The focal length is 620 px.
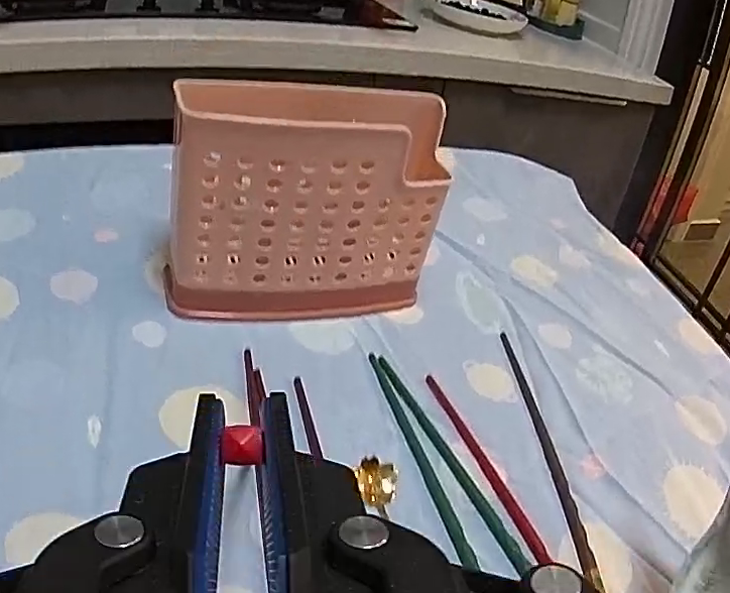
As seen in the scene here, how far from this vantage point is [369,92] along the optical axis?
1.340 ft

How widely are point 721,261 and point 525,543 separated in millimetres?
1039

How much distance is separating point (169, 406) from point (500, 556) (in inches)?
8.09

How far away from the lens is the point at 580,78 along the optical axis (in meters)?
0.988

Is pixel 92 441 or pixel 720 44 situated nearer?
pixel 92 441

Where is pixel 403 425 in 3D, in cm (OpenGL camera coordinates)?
(2.5, -7.8, -37.2)

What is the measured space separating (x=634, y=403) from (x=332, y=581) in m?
0.419

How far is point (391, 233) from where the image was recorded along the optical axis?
419 mm

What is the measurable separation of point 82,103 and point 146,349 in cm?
51.7

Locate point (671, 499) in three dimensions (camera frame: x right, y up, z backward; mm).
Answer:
(209, -135, -365)

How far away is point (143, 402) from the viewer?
33.9 cm

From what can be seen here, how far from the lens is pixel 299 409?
0.366 m

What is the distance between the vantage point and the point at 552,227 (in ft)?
2.055

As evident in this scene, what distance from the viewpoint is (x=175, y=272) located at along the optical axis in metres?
0.390

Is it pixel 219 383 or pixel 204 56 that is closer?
pixel 219 383

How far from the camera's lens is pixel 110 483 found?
0.291 m

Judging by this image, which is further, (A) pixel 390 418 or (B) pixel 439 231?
(B) pixel 439 231

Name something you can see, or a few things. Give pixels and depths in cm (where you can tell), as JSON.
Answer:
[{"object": "spoon", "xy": [720, 554], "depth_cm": 22.6}, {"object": "pink perforated utensil holder", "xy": [307, 226], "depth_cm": 38.7}, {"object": "red chopstick", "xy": [241, 443]}]
